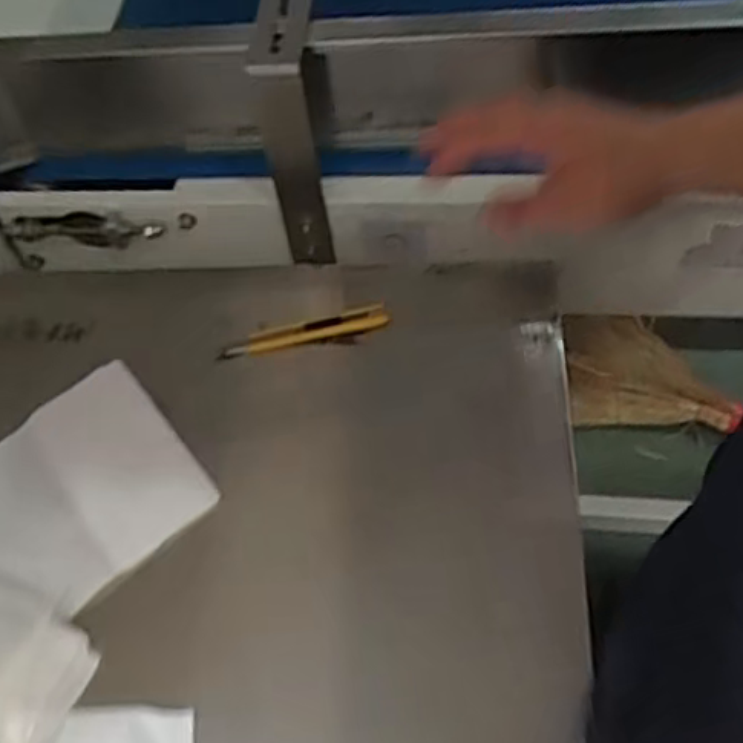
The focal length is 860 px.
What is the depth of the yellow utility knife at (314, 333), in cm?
67.6
